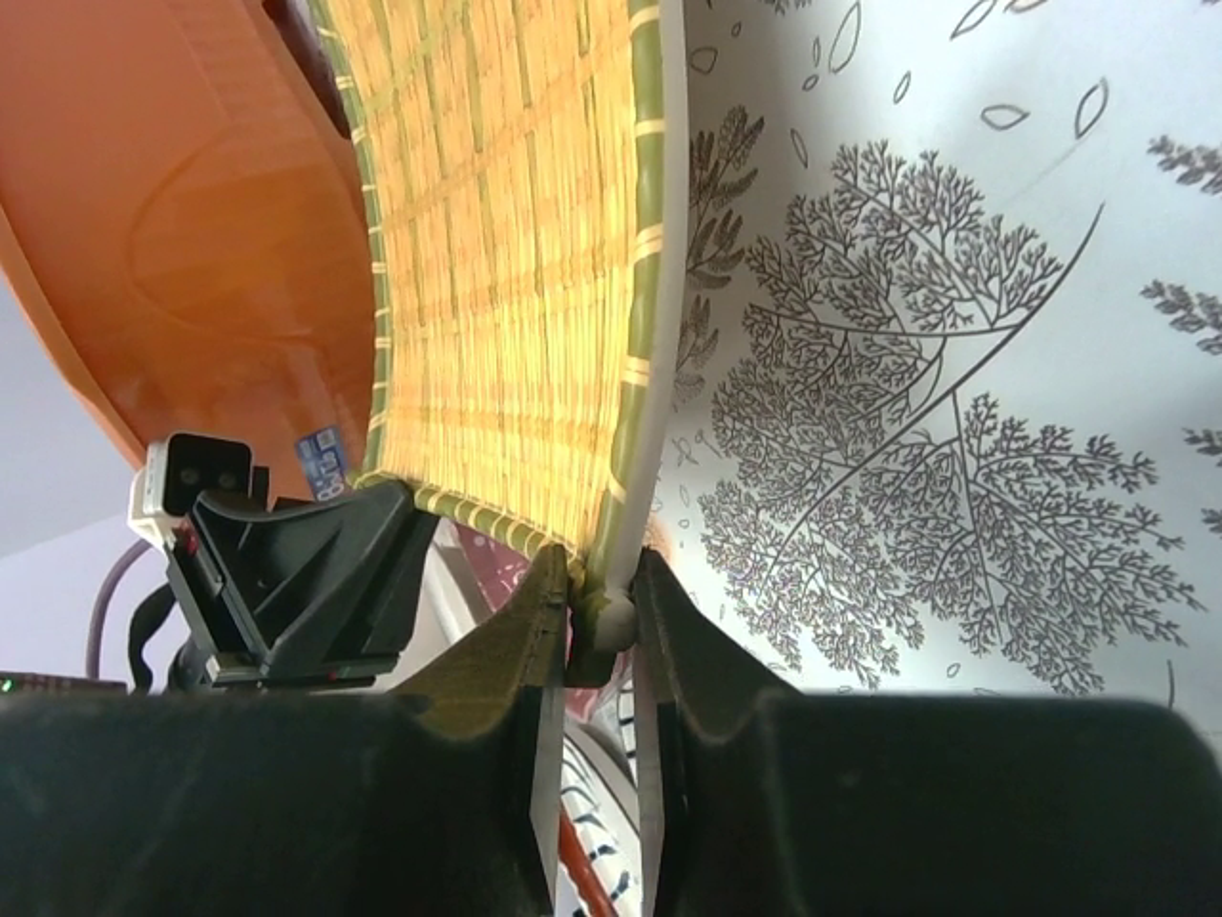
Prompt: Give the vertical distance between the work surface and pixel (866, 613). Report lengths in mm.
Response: 0

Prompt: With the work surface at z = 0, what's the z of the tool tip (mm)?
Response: 58

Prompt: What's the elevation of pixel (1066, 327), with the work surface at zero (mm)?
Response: 0

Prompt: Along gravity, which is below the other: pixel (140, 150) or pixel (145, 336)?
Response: pixel (140, 150)

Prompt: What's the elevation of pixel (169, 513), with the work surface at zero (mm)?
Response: 155

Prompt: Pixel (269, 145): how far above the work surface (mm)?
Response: 48

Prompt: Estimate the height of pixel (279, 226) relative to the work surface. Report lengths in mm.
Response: 60

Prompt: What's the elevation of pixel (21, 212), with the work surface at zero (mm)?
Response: 155

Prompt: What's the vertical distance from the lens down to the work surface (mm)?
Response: 107

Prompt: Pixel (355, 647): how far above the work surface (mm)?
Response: 106

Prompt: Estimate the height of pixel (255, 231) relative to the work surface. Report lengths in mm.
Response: 71

